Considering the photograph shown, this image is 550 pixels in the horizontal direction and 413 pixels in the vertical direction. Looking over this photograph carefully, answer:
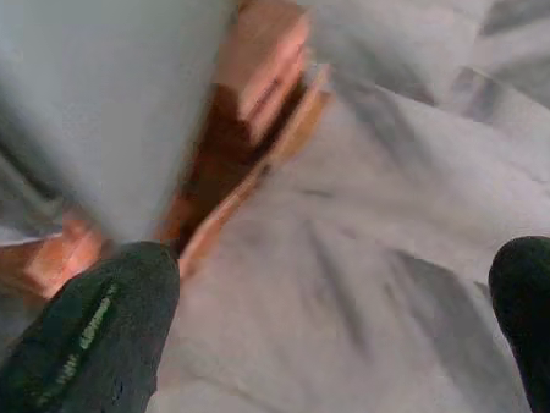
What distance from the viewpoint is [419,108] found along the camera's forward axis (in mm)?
968

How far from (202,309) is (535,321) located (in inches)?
29.12

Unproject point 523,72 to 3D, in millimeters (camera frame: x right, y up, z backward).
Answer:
(517, 277, -1018)

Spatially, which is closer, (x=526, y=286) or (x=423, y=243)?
(x=526, y=286)

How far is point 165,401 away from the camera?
2.363 ft

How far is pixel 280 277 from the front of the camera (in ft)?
2.674

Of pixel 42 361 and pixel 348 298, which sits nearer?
pixel 42 361

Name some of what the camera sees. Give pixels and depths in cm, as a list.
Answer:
- bricks (264, 53): 78.4 cm

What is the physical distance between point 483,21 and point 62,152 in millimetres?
970

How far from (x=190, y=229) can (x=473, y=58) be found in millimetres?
694

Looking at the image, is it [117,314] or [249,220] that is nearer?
[117,314]

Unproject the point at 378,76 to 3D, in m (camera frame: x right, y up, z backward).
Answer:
(0.209, 0.261, -1.004)

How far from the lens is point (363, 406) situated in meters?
0.718

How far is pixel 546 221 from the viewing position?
0.862 m

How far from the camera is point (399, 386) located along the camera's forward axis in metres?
0.733

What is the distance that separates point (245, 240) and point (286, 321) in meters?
0.158

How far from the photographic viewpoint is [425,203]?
0.876 metres

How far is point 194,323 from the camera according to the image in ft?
2.551
